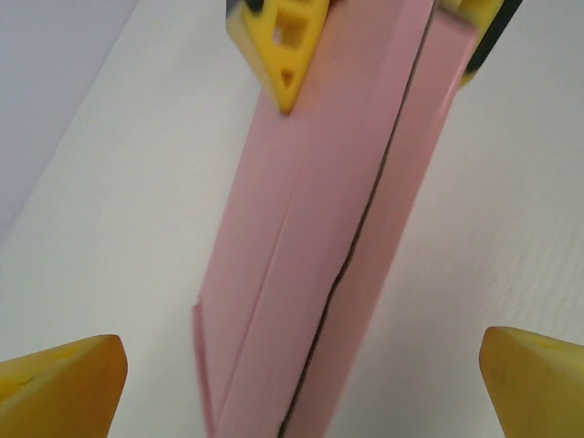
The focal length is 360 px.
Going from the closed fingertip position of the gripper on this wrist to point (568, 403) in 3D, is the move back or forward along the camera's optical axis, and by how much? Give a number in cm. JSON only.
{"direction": "back", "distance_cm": 2.9}

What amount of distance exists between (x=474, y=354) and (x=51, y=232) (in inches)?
16.95

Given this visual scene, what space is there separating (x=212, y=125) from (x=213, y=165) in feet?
0.150

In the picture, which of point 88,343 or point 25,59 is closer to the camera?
point 88,343

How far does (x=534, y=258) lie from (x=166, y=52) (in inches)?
16.84

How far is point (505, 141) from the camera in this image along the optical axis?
210 mm

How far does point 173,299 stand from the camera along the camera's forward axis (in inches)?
11.24

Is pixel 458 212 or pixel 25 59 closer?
pixel 458 212

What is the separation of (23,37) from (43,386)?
573 millimetres

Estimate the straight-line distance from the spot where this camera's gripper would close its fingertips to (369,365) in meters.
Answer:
0.127

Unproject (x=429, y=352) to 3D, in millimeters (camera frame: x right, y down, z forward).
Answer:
(75, 71, 190)

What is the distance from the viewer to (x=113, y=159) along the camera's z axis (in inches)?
15.64

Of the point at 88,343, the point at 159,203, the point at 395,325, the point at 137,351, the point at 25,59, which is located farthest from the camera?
the point at 25,59

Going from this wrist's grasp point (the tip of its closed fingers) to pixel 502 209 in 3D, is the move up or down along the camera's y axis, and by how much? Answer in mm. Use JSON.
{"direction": "up", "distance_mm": 40}

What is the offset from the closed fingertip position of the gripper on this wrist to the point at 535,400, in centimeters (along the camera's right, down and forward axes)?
(4.9, 0.3, -2.0)

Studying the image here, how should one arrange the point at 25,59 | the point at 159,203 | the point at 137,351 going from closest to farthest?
the point at 137,351 → the point at 159,203 → the point at 25,59

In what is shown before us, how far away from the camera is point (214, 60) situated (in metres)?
0.374

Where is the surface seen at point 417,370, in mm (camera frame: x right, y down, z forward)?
(68, 81, 190)

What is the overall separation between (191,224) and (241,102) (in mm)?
122

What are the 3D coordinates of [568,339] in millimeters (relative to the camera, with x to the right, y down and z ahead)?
(130, 57, 166)

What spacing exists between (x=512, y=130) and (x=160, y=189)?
288 millimetres

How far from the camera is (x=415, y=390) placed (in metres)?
0.187

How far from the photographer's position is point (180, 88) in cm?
38.5

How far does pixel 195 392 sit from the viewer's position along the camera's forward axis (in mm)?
247

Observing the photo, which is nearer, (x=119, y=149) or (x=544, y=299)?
(x=544, y=299)

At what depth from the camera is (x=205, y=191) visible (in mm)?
312

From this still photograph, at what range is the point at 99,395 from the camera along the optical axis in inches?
3.32
